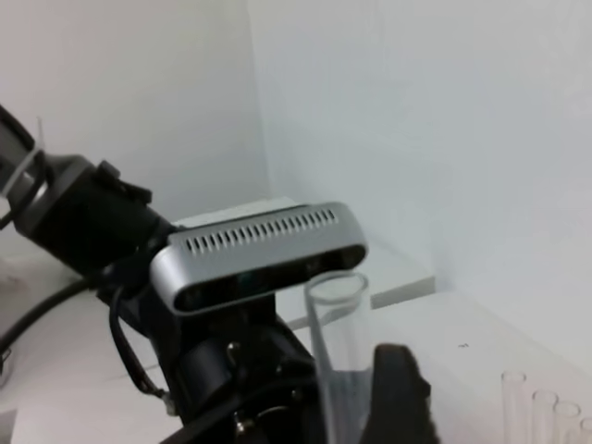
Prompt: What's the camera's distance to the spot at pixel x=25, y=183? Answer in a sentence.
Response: Measured from the camera, the spot at pixel x=25, y=183 is 0.312 meters away.

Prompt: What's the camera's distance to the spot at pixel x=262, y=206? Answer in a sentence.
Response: Measured from the camera, the spot at pixel x=262, y=206 is 1.340 meters away.

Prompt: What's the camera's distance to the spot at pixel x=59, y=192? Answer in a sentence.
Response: Measured from the camera, the spot at pixel x=59, y=192 is 0.298 meters away.

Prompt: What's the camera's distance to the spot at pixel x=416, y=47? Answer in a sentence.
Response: Measured from the camera, the spot at pixel x=416, y=47 is 0.777 meters away.

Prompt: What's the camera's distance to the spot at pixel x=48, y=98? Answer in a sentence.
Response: Measured from the camera, the spot at pixel x=48, y=98 is 1.232 meters away.

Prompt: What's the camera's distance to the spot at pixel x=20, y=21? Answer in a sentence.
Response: Measured from the camera, the spot at pixel x=20, y=21 is 1.160 meters away.

